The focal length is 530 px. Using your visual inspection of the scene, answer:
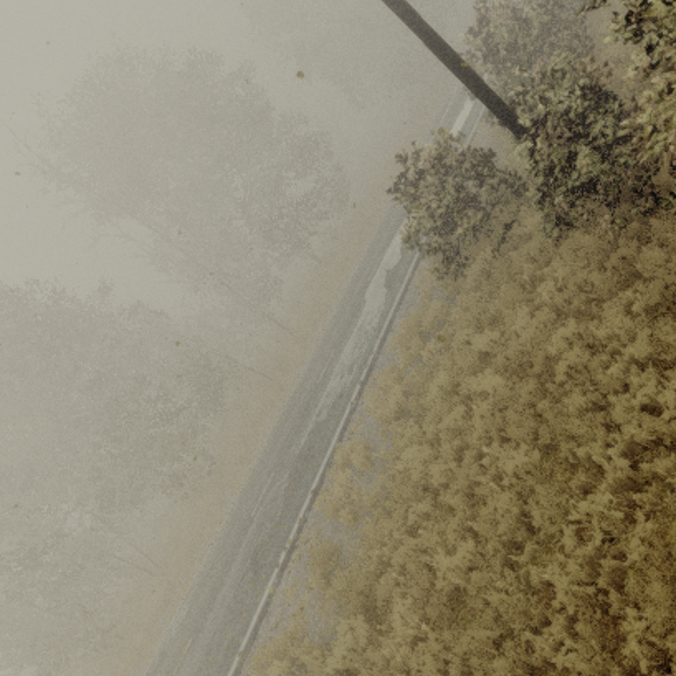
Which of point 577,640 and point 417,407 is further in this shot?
point 417,407

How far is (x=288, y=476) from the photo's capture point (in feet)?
50.8

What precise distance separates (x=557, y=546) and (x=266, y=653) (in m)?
6.02

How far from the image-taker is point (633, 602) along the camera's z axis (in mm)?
4889

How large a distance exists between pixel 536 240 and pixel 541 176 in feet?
6.32

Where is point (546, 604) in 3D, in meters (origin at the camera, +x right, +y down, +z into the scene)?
(2.44, 3.12, 5.79)

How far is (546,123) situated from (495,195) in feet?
17.0

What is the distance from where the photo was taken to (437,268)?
13.4 meters

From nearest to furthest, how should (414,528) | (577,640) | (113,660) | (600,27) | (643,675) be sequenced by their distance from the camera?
(643,675) < (577,640) < (414,528) < (600,27) < (113,660)

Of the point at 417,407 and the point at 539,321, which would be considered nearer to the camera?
the point at 539,321

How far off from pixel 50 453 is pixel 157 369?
18.7 ft

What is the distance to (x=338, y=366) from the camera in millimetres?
17836

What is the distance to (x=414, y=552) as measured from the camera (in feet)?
26.8

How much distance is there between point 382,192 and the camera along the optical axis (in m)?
32.1

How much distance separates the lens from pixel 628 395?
6135 millimetres

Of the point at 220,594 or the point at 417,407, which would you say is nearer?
the point at 417,407

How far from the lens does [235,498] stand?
1985 cm

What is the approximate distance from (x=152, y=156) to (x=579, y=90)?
29979 mm

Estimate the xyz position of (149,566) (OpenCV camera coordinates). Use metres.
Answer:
(-8.71, 10.78, 25.63)

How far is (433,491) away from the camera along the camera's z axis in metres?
8.90

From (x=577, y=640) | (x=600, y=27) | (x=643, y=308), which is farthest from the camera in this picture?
(x=600, y=27)
